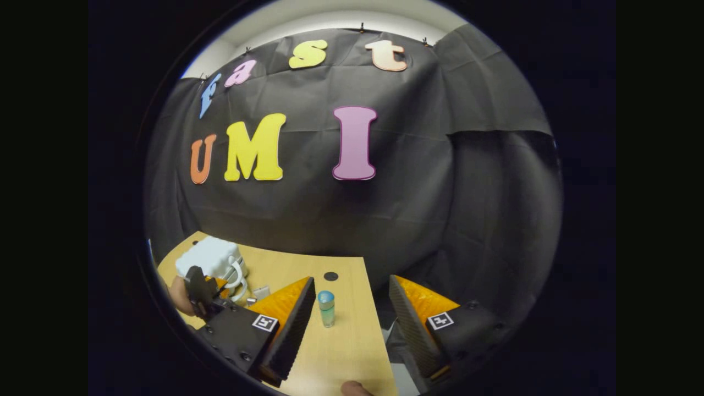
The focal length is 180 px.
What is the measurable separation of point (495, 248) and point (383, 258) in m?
0.504

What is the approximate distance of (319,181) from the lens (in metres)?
0.646

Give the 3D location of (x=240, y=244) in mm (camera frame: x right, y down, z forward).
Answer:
(-590, 252, 716)

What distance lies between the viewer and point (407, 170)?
67.2 cm

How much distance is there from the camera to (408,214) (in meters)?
0.713

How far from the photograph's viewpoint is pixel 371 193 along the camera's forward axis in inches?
26.77

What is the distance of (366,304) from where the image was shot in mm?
454

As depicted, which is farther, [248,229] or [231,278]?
[248,229]

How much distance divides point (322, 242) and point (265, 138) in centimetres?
55.9

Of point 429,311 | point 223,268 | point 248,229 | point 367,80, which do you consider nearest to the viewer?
point 429,311

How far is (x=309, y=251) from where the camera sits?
735mm

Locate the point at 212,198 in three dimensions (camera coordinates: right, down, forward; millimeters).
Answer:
(-728, -16, 653)

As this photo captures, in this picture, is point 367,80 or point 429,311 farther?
point 367,80

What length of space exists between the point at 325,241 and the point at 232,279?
430 mm

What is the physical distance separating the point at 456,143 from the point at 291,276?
95.2 centimetres

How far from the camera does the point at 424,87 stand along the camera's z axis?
23.19 inches

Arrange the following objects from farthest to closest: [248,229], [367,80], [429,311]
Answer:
[248,229] → [367,80] → [429,311]

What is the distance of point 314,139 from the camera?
1.994 ft

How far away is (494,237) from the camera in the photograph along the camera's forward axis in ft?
1.580

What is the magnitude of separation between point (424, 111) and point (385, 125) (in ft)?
0.723

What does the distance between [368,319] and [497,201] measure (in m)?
0.628

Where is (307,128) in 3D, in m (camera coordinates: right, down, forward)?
(-0.189, -0.319, 0.598)

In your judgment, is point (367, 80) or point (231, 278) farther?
point (367, 80)
